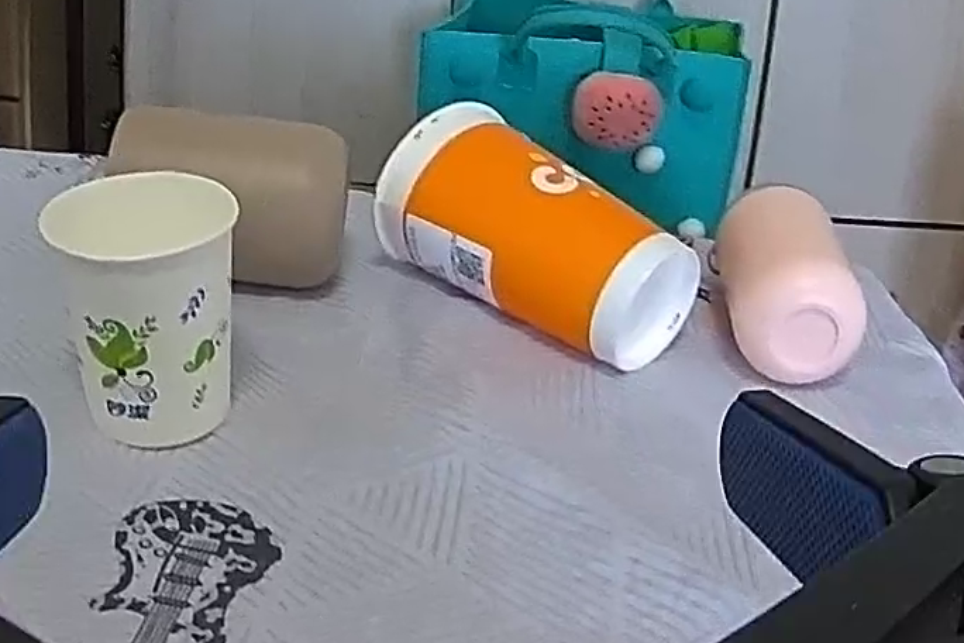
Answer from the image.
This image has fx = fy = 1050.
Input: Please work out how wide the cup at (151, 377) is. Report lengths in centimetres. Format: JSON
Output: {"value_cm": 5.5}
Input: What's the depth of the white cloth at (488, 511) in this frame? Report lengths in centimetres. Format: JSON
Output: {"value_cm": 33.7}
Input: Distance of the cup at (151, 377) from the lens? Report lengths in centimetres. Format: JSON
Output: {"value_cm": 34.1}
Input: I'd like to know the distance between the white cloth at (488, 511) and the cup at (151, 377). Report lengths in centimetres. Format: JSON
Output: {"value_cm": 12.1}
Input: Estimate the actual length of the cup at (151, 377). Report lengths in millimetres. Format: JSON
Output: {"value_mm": 100}
